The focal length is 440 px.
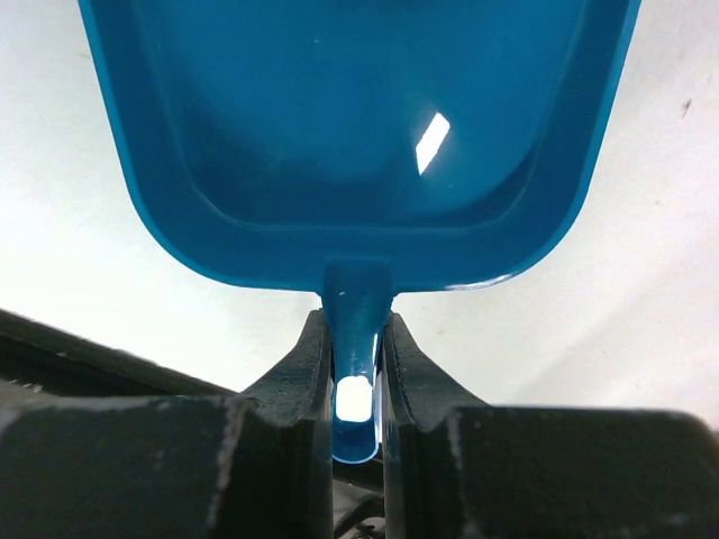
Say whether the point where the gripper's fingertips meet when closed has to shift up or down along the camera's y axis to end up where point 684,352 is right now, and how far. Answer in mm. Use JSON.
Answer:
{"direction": "down", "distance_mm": 23}

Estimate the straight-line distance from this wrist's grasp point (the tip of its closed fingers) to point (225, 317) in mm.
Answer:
71

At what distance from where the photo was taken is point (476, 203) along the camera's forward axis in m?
0.135

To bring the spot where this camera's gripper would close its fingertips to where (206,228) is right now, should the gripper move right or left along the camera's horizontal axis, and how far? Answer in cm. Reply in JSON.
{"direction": "left", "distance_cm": 4.3}

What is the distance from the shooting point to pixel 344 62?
118mm

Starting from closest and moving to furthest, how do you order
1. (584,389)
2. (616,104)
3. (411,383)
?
(411,383)
(616,104)
(584,389)

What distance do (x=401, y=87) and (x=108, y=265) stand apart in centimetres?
13.1

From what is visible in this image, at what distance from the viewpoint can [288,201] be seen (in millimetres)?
130

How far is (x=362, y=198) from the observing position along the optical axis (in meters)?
0.133

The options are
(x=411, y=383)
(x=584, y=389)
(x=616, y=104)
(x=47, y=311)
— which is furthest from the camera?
(x=584, y=389)

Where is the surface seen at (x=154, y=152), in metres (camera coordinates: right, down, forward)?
(-0.054, -0.031, 0.112)

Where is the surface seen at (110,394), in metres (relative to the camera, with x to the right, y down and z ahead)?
(-0.127, 0.061, 0.217)

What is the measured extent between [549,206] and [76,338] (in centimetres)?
20.0

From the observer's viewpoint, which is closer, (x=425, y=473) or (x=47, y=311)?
(x=425, y=473)

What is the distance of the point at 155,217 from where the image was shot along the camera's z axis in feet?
0.362

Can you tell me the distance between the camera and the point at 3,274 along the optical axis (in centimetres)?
17.1

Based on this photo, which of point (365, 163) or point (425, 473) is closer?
point (425, 473)

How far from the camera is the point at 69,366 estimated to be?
0.207 meters

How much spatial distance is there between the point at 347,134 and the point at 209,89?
0.128 ft

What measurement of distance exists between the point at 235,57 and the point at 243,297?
0.097 meters

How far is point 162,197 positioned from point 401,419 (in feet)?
0.283

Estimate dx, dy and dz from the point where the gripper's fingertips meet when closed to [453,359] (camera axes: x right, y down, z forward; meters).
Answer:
(0.044, 0.026, 0.064)

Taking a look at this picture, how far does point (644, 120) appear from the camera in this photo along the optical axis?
150 millimetres

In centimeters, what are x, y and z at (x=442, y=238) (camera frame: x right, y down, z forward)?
(2.4, -1.0, 13.5)

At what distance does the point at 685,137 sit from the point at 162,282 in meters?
0.204

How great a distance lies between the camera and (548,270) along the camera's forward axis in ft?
0.605
